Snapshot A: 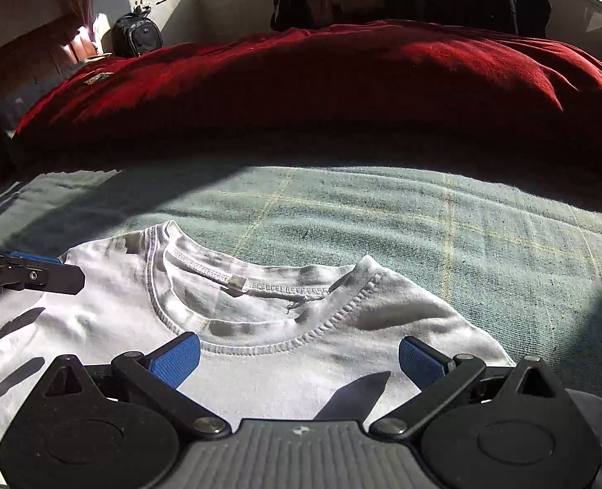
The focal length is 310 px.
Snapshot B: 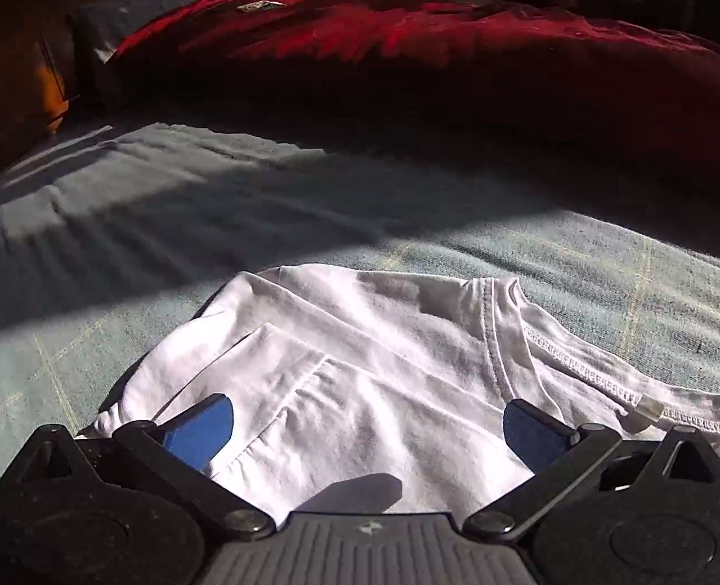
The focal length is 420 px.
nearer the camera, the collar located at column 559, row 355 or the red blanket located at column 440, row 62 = The collar
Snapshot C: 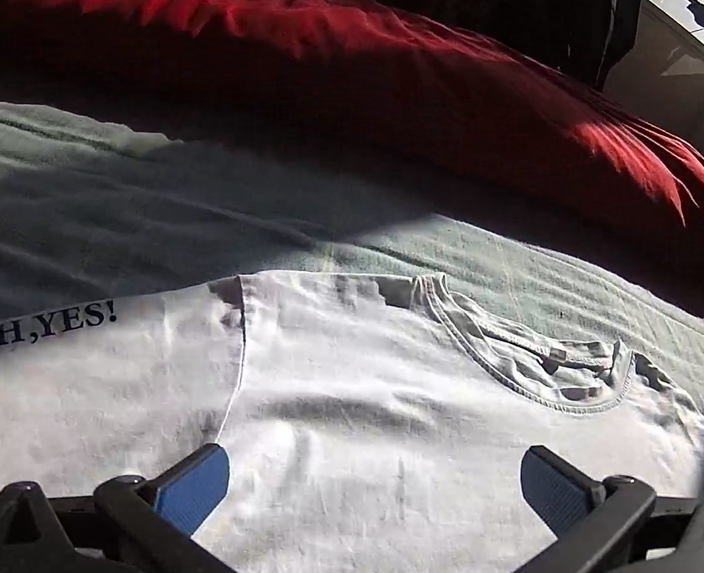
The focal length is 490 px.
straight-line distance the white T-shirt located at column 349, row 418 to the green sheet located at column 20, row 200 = 0.279 meters
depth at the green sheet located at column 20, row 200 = 0.294 meters
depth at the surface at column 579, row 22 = 1.175 meters
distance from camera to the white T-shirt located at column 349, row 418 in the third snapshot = 0.246 meters
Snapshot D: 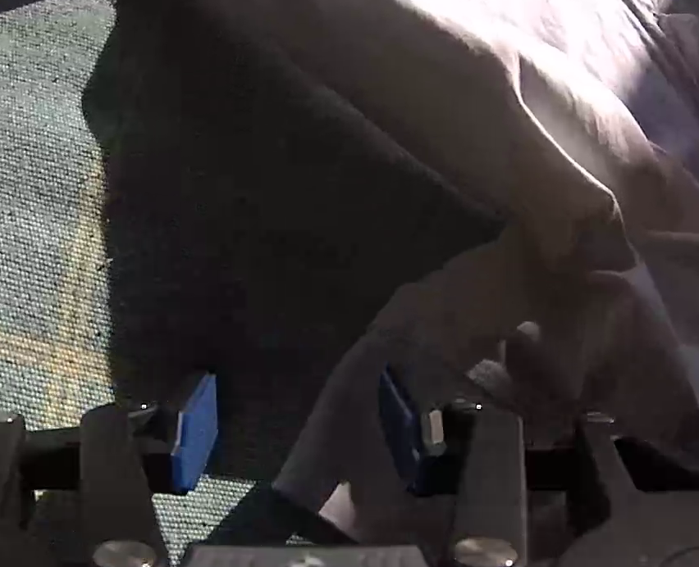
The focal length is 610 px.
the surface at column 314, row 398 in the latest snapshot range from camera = 0.169 meters
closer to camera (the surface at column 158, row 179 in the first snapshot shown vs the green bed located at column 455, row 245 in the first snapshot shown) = The green bed located at column 455, row 245 in the first snapshot shown
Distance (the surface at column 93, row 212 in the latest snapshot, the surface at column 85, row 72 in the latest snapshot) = 0.048 meters
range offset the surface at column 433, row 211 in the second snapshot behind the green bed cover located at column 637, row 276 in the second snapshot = 0.083 meters
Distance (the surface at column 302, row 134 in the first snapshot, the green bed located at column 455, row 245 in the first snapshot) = 0.238 meters
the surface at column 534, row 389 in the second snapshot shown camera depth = 0.189 meters
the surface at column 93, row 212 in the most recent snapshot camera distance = 0.154 meters
